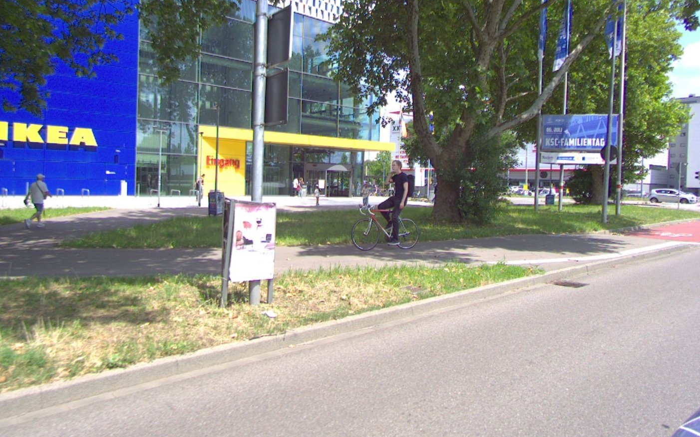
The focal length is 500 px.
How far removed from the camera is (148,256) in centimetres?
961

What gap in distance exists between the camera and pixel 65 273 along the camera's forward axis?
7.57m

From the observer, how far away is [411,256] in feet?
32.5

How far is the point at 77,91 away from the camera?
29074 millimetres

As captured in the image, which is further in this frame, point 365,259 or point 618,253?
point 618,253

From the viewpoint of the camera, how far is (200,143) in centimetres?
3544

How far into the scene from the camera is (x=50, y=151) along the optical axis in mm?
28339

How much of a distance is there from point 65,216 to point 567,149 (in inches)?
865

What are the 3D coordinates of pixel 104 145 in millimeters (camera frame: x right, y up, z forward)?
(-15969, 4539, 30526)

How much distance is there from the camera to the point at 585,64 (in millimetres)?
27220

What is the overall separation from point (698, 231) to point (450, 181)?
921cm

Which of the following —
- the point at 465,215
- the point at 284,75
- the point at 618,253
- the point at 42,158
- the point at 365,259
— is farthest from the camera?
the point at 42,158

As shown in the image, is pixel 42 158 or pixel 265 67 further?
pixel 42 158

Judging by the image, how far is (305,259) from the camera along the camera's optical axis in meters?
9.35

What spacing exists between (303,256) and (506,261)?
3718 millimetres

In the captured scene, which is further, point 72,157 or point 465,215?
point 72,157

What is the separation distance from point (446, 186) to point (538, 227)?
2.82 m

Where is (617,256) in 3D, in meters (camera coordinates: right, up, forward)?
(5.37, -0.72, 10.75)

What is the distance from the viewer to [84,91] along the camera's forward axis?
29385 mm

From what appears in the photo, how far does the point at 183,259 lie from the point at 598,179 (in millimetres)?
36839

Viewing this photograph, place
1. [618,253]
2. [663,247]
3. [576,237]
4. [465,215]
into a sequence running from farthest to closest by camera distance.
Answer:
1. [465,215]
2. [576,237]
3. [663,247]
4. [618,253]

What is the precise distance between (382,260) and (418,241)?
3.17m

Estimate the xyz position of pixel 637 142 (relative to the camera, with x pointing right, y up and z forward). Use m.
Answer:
(19.96, 5.22, 36.79)
